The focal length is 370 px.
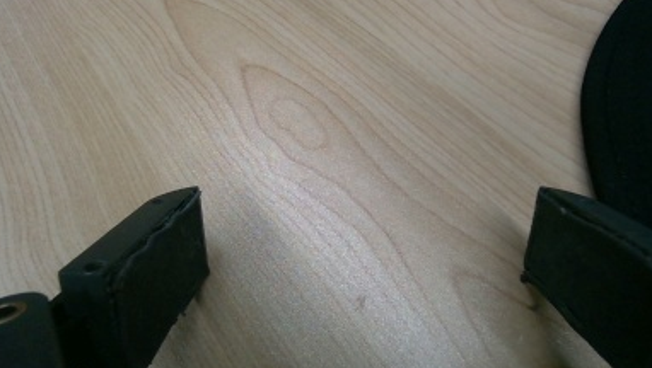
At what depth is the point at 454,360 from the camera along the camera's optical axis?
92mm

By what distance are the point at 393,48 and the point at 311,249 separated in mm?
85

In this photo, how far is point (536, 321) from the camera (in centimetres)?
9.6

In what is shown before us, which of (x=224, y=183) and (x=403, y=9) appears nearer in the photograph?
(x=224, y=183)

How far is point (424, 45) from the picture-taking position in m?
0.142

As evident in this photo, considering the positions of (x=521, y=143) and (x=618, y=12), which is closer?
(x=521, y=143)

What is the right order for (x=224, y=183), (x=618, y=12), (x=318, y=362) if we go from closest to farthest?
1. (x=318, y=362)
2. (x=224, y=183)
3. (x=618, y=12)

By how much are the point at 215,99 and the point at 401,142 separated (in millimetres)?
67

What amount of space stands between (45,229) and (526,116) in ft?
0.515

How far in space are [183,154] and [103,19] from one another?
8.0 centimetres

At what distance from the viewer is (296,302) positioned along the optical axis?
10.0 cm

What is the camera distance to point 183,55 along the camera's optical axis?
142mm

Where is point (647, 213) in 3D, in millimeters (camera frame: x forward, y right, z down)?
(102, 91, 8)

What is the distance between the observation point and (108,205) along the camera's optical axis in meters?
0.114

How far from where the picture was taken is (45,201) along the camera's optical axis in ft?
0.377

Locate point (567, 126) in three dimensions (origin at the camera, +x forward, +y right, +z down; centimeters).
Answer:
(12.3, 8.2, -1.9)

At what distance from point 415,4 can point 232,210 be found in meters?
0.114

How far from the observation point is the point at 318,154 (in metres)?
0.120

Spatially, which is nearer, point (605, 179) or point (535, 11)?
point (605, 179)

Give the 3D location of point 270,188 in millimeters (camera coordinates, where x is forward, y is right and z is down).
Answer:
(115, -17, 1)

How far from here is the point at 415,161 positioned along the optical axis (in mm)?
118

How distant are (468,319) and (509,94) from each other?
8.0 cm

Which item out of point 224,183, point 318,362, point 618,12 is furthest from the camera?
point 618,12
